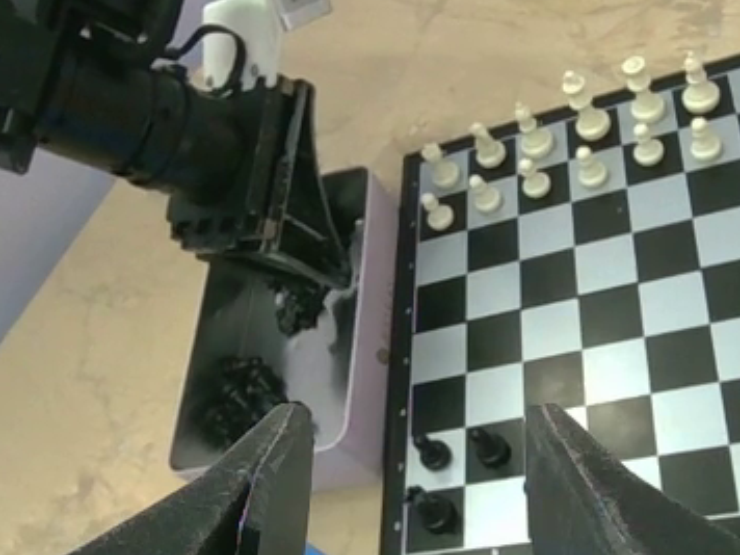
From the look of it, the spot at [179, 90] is 44.9 cm from the camera.
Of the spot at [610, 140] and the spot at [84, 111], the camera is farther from the spot at [610, 140].
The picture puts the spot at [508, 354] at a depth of 46.5 cm.
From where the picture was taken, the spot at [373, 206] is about 53.4 cm away.
